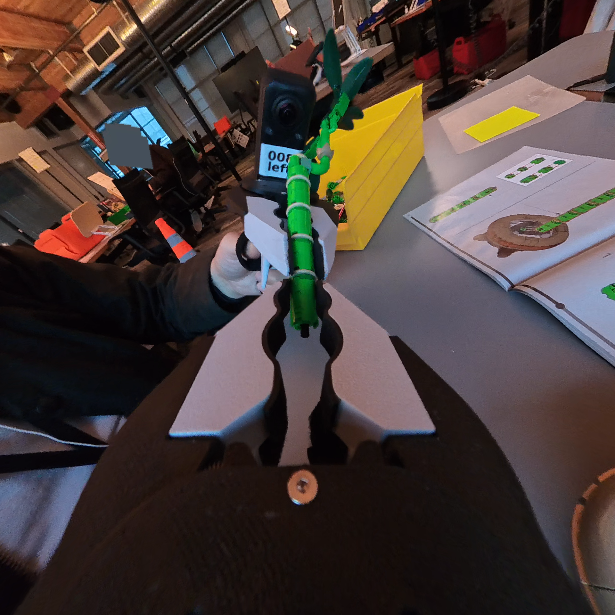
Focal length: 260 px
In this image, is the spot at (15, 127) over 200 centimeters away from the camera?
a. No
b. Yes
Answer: b
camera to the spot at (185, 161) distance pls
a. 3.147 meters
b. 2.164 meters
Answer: a
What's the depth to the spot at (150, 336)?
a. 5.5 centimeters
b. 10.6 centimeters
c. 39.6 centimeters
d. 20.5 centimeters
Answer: c
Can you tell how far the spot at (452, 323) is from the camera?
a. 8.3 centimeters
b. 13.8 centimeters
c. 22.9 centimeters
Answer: c
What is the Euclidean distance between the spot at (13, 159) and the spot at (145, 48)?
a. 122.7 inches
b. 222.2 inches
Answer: a
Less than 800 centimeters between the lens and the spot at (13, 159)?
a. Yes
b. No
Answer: a
